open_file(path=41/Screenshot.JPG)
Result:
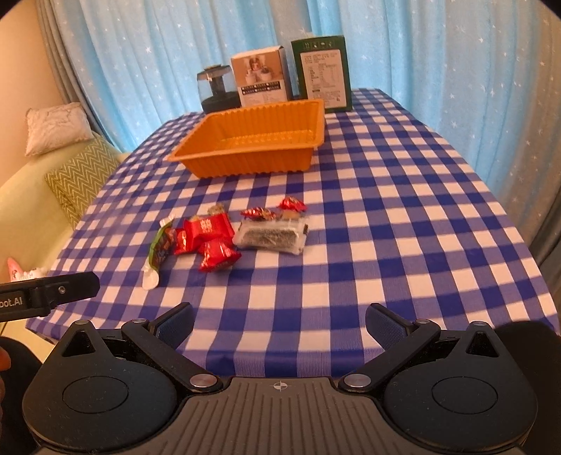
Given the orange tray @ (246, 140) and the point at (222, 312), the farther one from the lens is the orange tray @ (246, 140).
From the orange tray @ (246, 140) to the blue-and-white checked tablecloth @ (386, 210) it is 360 mm.
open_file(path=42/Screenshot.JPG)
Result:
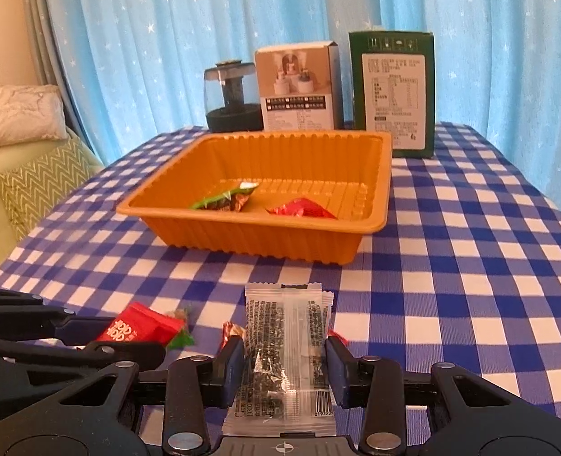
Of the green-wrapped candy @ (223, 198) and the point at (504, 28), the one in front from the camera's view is the green-wrapped candy @ (223, 198).
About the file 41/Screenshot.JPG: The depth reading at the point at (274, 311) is 254 mm.
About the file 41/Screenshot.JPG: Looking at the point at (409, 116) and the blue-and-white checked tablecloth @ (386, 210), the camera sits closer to the blue-and-white checked tablecloth @ (386, 210).
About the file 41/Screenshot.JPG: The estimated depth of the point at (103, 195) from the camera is 530 mm.
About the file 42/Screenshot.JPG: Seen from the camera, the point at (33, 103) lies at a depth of 1117 mm.
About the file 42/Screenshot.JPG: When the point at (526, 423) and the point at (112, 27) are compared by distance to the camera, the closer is the point at (526, 423).
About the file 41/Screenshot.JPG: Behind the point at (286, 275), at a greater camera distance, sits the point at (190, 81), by 709 mm.
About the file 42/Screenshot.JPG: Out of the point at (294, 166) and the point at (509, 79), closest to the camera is the point at (294, 166).
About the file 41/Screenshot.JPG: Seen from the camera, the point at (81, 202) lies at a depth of 1052 mm.
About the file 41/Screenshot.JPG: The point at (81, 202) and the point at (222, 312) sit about 1257 mm from each other.
